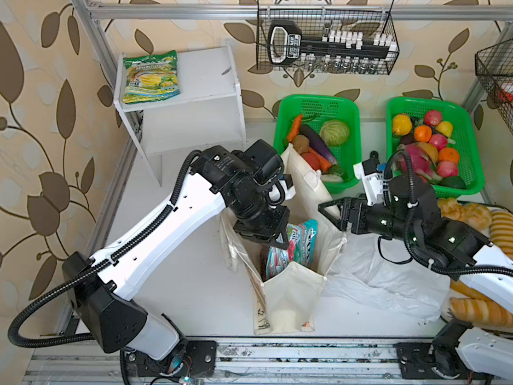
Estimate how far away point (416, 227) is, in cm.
55.1
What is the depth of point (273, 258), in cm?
65.8
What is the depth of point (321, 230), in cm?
77.5
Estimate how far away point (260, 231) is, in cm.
60.7
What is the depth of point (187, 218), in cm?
45.6
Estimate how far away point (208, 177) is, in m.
0.487
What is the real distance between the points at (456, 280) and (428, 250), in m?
0.058
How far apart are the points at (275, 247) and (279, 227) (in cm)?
8.3
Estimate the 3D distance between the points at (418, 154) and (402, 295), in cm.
41.7
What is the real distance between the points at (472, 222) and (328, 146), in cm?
46.5
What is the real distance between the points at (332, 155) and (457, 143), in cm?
41.6
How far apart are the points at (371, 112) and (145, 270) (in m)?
0.998
